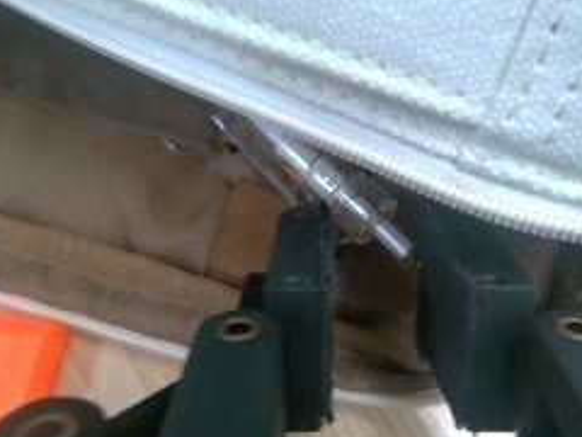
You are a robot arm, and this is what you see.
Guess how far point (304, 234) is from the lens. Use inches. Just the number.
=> 3.4
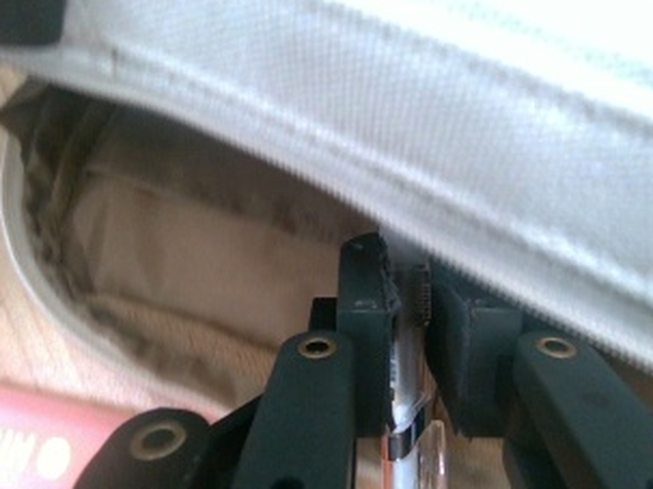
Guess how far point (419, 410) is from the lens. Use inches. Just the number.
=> 3.2
